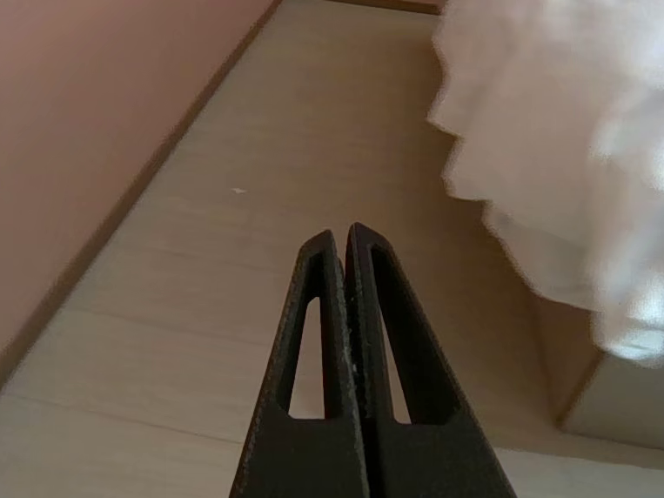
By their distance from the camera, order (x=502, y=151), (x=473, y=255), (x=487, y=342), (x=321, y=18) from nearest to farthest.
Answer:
(x=502, y=151), (x=487, y=342), (x=473, y=255), (x=321, y=18)

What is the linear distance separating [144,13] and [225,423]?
86.4 centimetres

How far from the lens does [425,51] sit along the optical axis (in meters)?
2.30

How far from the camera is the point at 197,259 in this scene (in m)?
1.16

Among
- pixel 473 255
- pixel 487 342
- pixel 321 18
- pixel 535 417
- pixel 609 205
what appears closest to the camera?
pixel 609 205

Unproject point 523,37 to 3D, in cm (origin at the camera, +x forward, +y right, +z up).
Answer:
(60.9, 19.4, 21.6)

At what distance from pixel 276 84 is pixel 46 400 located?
132.3cm

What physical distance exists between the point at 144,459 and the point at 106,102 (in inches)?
26.68

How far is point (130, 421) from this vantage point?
33.56 inches

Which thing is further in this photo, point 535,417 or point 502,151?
point 535,417

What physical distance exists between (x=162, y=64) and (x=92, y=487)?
966 mm

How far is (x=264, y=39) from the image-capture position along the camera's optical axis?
2.19 m

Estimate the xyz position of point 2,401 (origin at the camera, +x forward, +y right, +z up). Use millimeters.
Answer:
(847, -518, -239)

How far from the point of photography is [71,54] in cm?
94.3

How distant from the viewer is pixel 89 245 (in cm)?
110.2

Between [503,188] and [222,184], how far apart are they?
2.996ft

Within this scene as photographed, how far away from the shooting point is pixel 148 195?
132.0 cm

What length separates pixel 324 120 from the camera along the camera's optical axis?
1.73 metres

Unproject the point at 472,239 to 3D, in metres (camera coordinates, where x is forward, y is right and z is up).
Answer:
(1.331, 0.317, 0.020)

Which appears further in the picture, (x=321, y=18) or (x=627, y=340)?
(x=321, y=18)

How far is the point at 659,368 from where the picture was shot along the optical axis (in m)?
0.81

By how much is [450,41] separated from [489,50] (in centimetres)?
34.3

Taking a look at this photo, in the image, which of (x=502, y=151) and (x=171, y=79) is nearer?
(x=502, y=151)
